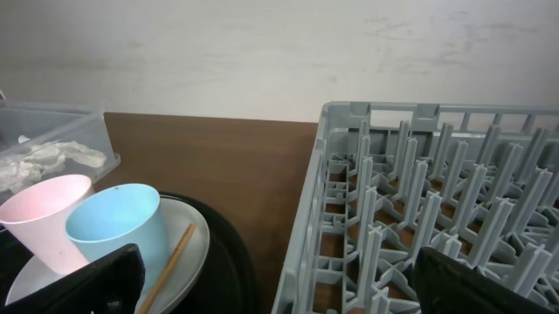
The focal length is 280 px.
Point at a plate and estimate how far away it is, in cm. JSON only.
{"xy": [36, 277], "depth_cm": 28.4}
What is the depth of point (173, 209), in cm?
35.8
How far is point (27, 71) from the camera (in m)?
0.77
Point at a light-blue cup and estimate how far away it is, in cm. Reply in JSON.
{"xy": [115, 219], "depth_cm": 28.3}
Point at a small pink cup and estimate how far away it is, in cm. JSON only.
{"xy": [26, 223], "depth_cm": 23.8}
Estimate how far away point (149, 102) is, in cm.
71.5
